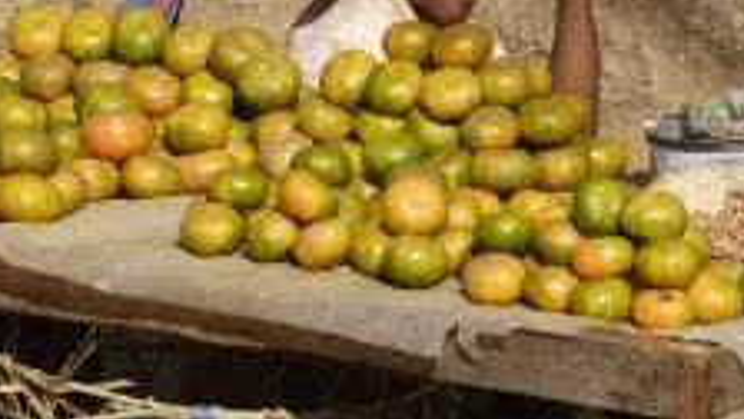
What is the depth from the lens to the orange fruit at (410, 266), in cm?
416.0
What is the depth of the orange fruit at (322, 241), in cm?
427.0
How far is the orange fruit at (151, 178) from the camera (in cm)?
470.7
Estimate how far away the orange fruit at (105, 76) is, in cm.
496.5
